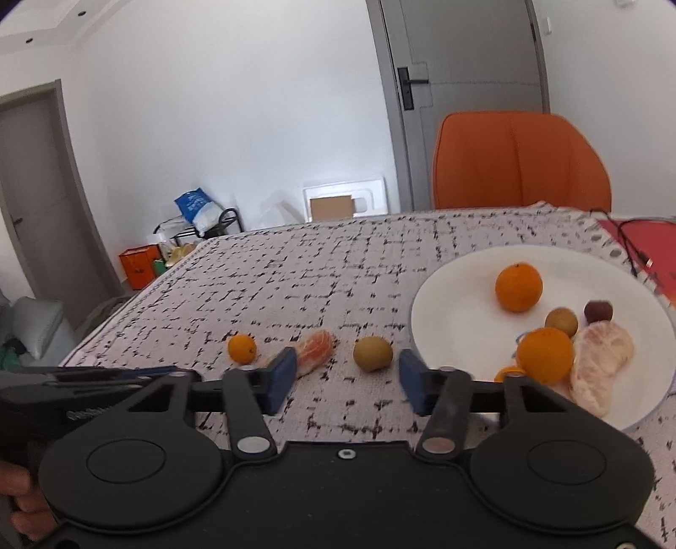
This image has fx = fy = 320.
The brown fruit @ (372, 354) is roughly 1.1 inches across.
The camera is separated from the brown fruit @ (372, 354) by 8.4 inches.
